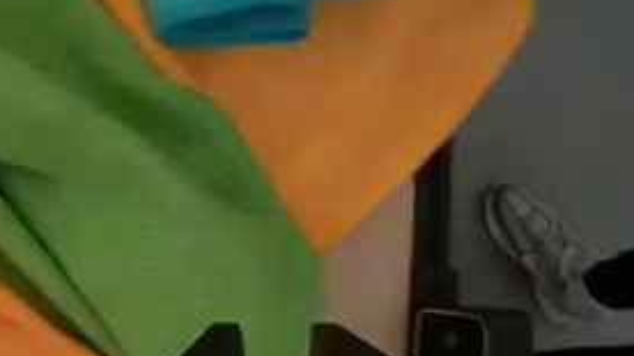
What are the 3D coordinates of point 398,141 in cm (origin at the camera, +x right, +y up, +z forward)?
(3.5, 1.6, 34.5)

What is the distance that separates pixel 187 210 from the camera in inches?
9.70

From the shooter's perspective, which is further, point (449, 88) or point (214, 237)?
point (449, 88)

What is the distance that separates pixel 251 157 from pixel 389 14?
0.108 meters

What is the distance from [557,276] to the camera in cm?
137.0

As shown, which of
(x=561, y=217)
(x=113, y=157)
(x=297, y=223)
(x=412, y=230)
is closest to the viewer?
(x=113, y=157)

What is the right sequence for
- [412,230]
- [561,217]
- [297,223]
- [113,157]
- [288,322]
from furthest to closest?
1. [561,217]
2. [412,230]
3. [297,223]
4. [288,322]
5. [113,157]

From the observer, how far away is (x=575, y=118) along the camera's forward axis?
150.9 cm

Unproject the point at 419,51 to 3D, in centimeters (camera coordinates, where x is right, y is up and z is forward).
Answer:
(4.5, 5.7, 35.7)

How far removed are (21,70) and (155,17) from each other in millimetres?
59

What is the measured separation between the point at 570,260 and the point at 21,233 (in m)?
1.252

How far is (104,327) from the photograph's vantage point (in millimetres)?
254

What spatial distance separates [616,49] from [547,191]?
13.18 inches

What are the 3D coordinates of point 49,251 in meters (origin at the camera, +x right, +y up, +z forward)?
(-0.096, -0.026, 0.256)

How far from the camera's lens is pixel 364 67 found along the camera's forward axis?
346 millimetres

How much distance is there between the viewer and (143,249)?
24.8cm

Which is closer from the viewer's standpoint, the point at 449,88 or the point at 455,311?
the point at 455,311

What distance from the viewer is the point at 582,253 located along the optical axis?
138.2 centimetres

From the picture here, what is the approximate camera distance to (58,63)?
0.273 m

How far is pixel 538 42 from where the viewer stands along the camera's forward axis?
1.484 metres

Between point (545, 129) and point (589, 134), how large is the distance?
0.106 m

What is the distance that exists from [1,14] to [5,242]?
87 mm

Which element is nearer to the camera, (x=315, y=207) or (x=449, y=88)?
(x=315, y=207)
